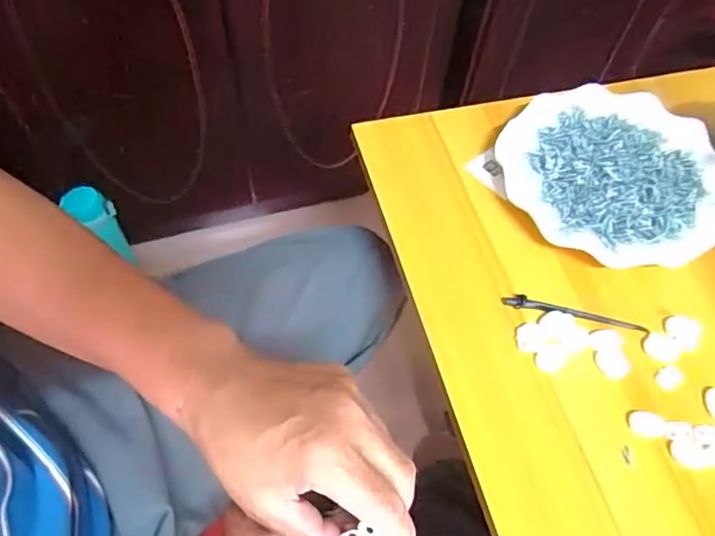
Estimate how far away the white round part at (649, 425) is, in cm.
37.6
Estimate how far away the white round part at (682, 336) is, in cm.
40.6
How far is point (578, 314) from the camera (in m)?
0.412
